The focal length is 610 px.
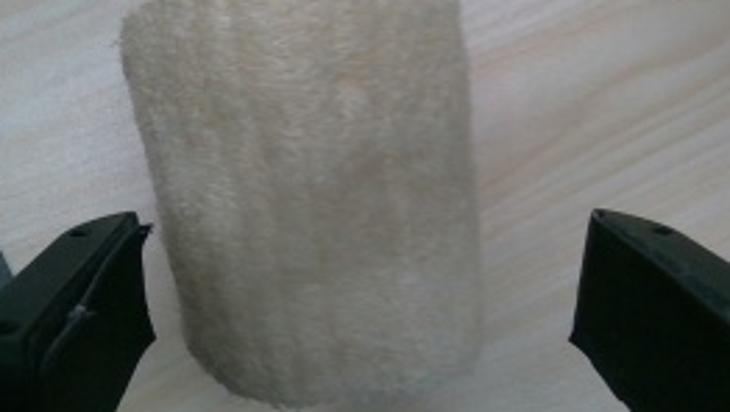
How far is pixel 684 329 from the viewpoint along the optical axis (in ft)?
0.263

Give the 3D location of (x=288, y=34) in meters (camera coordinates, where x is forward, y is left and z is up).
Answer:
(0.089, 0.012, 0.025)

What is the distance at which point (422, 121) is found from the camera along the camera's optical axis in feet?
0.332

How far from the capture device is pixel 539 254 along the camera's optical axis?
16.7 cm

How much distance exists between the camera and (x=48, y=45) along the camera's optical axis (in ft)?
0.465

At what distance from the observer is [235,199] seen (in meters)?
0.098

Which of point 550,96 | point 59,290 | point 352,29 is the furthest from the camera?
point 550,96

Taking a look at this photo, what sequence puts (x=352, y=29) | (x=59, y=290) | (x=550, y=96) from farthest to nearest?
1. (x=550, y=96)
2. (x=352, y=29)
3. (x=59, y=290)

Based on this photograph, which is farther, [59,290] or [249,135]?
[249,135]

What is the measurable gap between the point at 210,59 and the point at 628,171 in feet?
0.399

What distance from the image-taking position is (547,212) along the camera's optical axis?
0.544ft

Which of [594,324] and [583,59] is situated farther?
[583,59]

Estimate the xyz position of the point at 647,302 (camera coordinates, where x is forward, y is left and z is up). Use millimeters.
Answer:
(87, -38, -13)

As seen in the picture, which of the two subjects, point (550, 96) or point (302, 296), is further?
point (550, 96)

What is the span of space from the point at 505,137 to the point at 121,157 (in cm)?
9.9

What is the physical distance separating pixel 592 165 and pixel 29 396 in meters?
0.145

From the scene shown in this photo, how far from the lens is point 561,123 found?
164 millimetres

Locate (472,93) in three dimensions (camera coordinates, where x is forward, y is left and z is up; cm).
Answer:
(15.9, -2.7, 2.9)

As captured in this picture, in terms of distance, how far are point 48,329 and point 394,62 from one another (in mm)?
63

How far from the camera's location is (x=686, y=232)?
0.568 ft

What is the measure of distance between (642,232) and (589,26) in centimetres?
8.7

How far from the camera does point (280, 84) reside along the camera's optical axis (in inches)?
3.59
